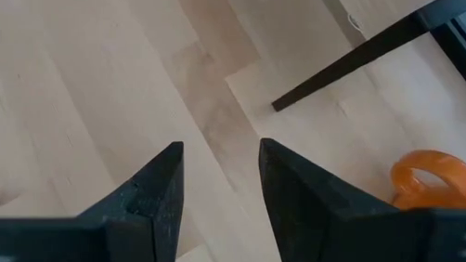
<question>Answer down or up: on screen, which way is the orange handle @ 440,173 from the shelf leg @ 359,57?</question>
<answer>Down.</answer>
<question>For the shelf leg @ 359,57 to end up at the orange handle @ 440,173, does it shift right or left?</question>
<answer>Right.</answer>
